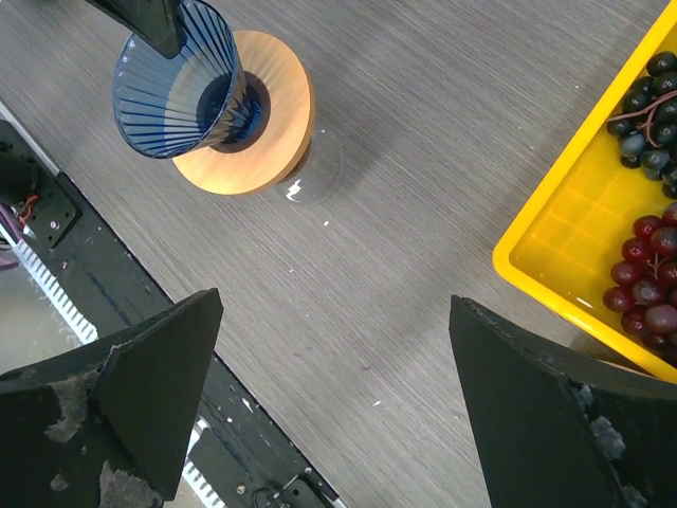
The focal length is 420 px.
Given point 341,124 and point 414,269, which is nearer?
point 414,269

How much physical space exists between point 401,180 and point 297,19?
8.45 inches

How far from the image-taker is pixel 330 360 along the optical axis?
1.383ft

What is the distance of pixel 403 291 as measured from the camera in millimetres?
403

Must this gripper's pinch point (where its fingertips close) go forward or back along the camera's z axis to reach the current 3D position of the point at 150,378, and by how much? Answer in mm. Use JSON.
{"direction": "back", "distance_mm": 52}

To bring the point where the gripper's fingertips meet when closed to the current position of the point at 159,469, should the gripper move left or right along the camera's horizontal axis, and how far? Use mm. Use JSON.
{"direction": "left", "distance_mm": 42}

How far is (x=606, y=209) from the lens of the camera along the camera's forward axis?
0.353 m

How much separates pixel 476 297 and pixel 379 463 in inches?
7.37

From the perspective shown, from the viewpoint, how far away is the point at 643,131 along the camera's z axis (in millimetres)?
324

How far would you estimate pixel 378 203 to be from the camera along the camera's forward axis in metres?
0.414

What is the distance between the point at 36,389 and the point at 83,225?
542 mm

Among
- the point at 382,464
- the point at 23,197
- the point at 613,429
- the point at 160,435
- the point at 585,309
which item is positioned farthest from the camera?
the point at 23,197

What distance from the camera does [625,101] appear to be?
316 millimetres

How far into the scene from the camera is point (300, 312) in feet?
1.419

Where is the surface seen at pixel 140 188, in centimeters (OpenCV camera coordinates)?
(-24.2, -7.8, 49.9)

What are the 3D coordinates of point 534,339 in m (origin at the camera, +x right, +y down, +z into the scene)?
(0.047, 0.021, 0.100)

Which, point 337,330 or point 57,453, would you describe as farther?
point 337,330

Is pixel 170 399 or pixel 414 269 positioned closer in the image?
pixel 170 399

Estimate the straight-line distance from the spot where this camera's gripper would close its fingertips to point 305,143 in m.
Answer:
0.171

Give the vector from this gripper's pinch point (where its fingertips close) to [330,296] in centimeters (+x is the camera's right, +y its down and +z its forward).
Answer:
(-0.7, 2.6, 27.5)

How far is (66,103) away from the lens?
0.539 meters

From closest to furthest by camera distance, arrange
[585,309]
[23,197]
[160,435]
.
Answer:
[160,435]
[585,309]
[23,197]

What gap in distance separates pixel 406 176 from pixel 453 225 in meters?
0.066

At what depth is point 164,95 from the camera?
0.904 ft

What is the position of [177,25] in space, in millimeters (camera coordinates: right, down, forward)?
(-99, -138, 248)

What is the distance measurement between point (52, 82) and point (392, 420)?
60.4cm

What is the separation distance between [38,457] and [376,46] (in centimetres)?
44.0
